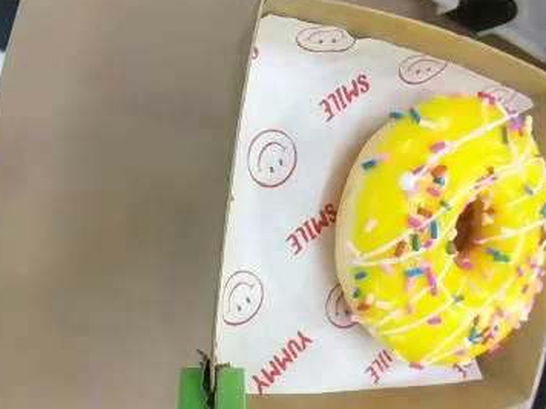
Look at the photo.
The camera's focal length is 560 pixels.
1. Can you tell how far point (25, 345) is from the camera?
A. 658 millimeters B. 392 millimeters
B
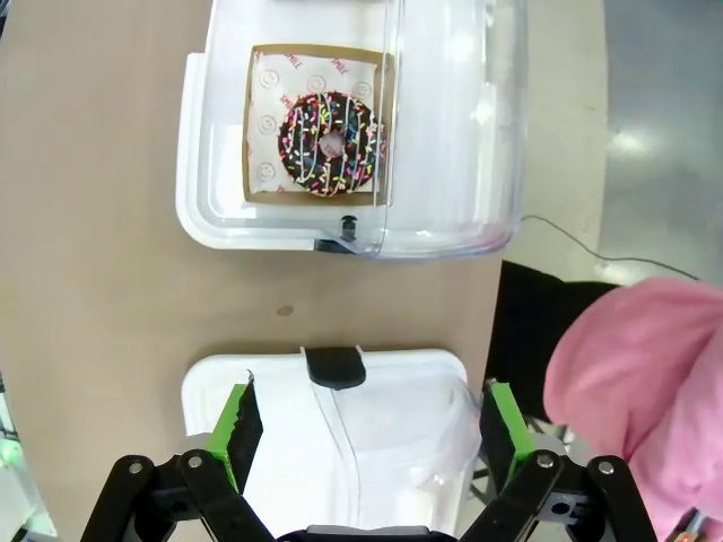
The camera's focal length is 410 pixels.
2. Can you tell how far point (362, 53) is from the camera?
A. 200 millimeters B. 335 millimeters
B
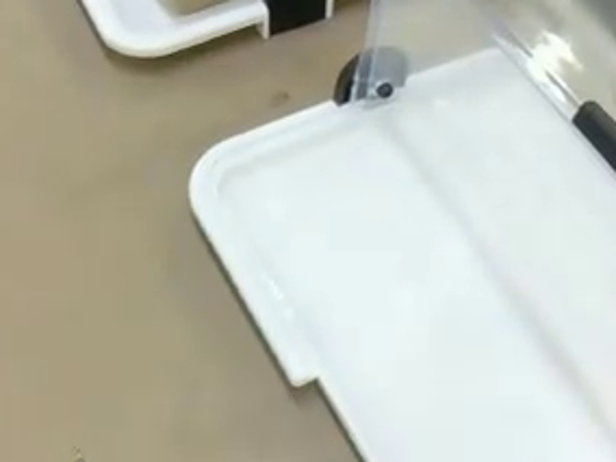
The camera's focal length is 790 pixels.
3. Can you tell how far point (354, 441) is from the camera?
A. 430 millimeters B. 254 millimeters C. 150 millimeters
A
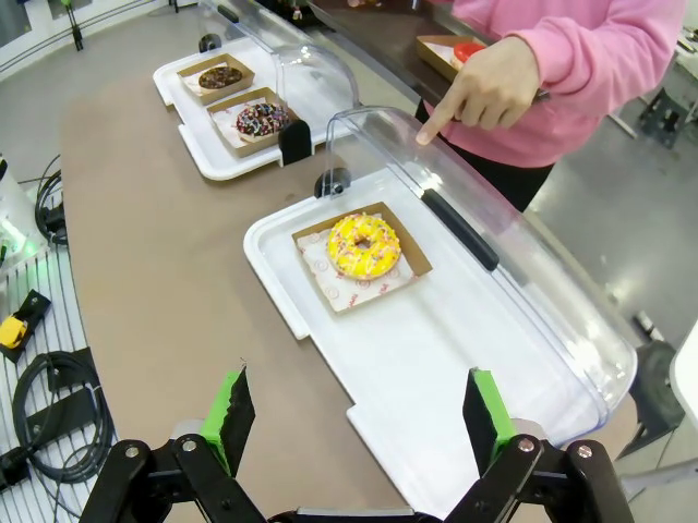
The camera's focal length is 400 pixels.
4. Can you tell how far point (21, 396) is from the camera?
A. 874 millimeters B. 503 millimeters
B
